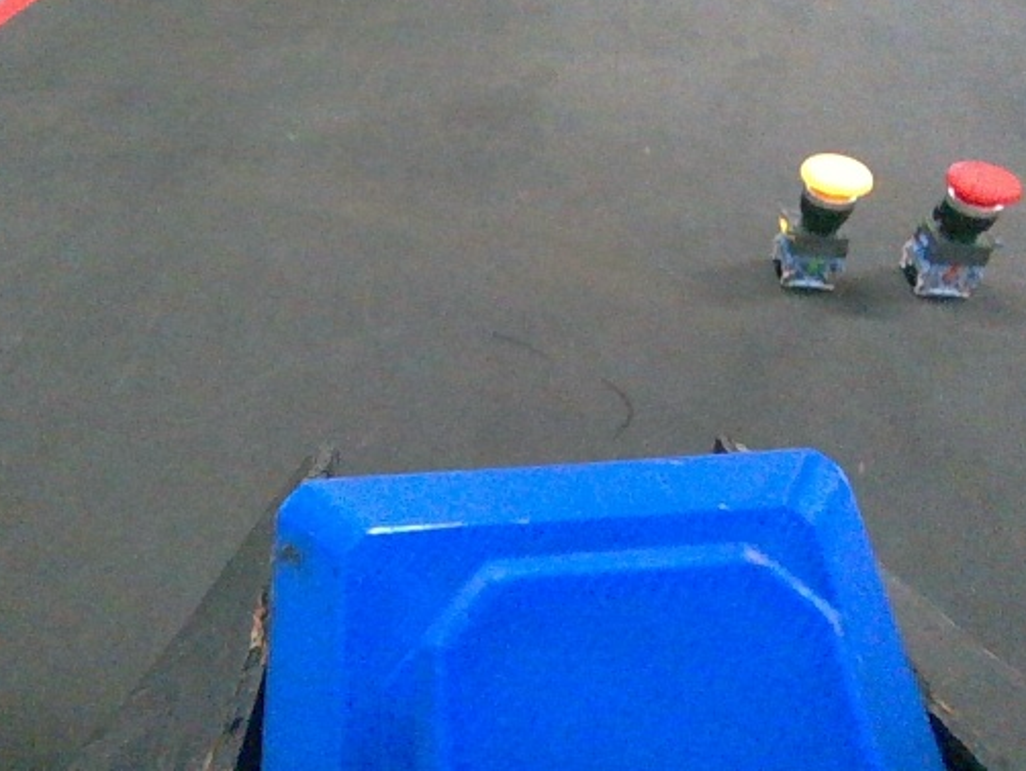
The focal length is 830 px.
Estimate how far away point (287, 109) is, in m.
0.706
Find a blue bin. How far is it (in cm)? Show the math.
Position in the image: (679, 616)
Edges: (274, 610), (888, 610)
Span in pixels = 888 - 274 = 614 px
Real span: about 5.0 cm
Distance = focal length * real span / span in pixels = 830 * 5.0 / 614 = 6.8 cm
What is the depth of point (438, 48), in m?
0.807
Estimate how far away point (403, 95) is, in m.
0.727
